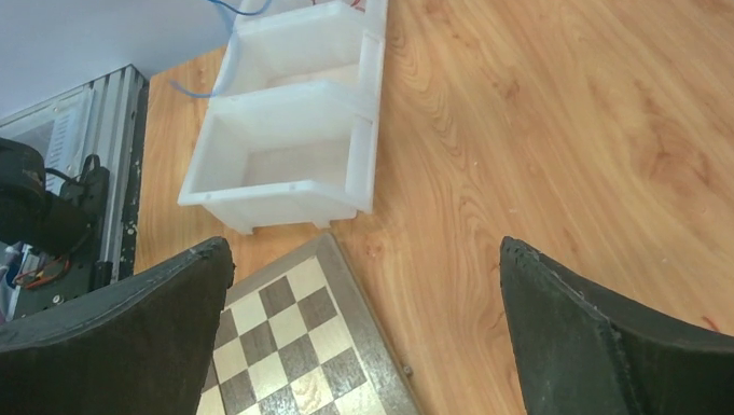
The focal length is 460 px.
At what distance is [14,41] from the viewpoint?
2.212 feet

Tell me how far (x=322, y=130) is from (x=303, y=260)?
0.15m

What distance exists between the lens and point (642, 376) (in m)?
0.07

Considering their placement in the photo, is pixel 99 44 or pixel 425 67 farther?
pixel 99 44

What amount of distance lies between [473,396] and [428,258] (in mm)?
122

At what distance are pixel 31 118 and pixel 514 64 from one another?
0.75 metres

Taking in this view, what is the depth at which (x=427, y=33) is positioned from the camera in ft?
1.86

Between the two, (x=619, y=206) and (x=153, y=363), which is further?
(x=619, y=206)

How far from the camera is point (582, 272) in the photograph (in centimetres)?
37.5

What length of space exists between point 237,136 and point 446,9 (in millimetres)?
307

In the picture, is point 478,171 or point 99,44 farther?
point 99,44

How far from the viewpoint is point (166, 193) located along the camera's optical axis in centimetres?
57.6

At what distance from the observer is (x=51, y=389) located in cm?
7.1

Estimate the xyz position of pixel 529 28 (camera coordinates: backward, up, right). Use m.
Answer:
(-0.520, 0.206, 0.188)

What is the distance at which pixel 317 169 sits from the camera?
1.678 ft

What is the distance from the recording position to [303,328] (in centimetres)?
40.3

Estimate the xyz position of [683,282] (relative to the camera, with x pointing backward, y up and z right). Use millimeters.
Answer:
(-347, -58, 243)

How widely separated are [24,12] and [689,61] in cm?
83.1

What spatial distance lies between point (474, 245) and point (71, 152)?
59.3cm

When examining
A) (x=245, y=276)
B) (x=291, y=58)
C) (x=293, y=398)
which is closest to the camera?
(x=293, y=398)

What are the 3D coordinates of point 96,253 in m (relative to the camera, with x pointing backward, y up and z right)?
(-0.550, -0.054, -0.318)

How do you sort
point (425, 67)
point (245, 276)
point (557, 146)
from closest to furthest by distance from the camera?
1. point (557, 146)
2. point (245, 276)
3. point (425, 67)

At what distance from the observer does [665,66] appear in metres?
0.44
